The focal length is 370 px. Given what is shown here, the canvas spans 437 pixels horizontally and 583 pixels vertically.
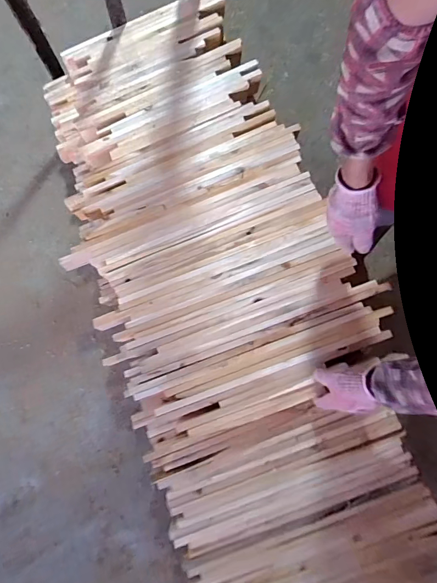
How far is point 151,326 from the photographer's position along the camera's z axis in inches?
30.84

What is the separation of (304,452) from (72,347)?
68.5 centimetres

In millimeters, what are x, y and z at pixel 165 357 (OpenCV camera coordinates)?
(-119, 137, 775)

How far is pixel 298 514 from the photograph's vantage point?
0.803 meters

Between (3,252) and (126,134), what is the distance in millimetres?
575

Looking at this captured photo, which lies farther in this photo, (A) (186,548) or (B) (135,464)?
(B) (135,464)

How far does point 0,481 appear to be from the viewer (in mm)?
993

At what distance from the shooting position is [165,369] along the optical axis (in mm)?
771

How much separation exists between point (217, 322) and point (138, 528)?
25.89 inches

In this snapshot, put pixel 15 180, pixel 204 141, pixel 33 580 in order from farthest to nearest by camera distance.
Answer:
pixel 15 180, pixel 33 580, pixel 204 141

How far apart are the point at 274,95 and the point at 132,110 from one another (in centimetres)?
58.0

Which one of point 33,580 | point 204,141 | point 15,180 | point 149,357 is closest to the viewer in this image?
point 149,357

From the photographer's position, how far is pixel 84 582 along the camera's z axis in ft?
3.199

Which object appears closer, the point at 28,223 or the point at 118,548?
the point at 118,548

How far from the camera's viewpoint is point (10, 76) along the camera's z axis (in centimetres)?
122.1

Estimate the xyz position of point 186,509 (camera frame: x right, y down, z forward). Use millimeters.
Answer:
(-75, 459, 791)

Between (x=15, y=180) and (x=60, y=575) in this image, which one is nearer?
(x=60, y=575)

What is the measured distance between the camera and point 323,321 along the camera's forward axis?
799mm

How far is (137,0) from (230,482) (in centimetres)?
155.5

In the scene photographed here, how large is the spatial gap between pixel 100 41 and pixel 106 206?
0.450 meters

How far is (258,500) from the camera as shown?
80.7 cm

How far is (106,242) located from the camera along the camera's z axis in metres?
0.807

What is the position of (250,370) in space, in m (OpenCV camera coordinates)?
(0.056, 0.158, 0.777)
